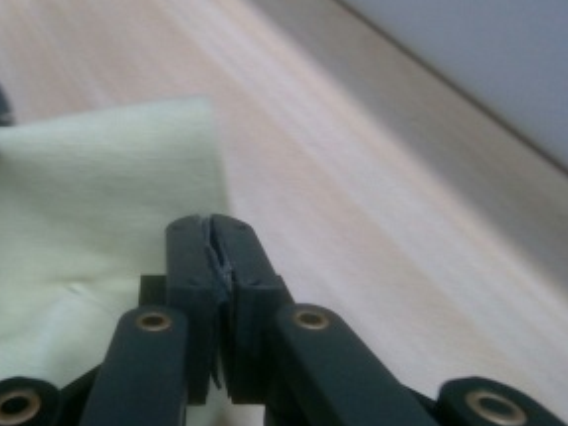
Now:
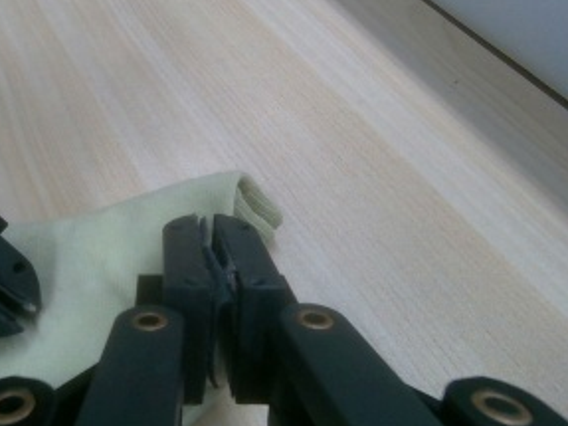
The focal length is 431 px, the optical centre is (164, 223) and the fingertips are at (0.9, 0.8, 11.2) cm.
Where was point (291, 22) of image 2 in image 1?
[240, 57]
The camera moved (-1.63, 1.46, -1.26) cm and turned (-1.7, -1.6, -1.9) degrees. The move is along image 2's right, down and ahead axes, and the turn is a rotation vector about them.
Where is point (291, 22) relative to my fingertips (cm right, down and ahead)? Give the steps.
Match in image 1: (240, 57)
Lens distortion: small
Corrected for the turn = (240, 57) rotated by (1.7, 1.6, 1.9) degrees = (259, 44)
Parallax in x = 259 - 291 = -32 px
Pixels from centre = 259 - 164 = 95 px
Depth = (focal length * move right - pixels from centre * move ahead) / parallax = (431 * (-1.63) - 95 * (-1.26)) / (-32) = (-702.53 - (-119.7)) / (-32) = -582.83 / (-32) = 18.2 cm
Right of the camera = (x - centre x) * depth / focal length = (291 - 164) * 18.2 / 431 = 5.4 cm
Down from the camera = (y - centre y) * depth / focal length = (22 - 223) * 18.2 / 431 = -8.5 cm
Offset = (right, down, depth) - fingertips = (5.4, -8.5, 18.2) - (0.9, 0.8, 11.2) = (4.5, -9.3, 7.0) cm
Between the fingers? no
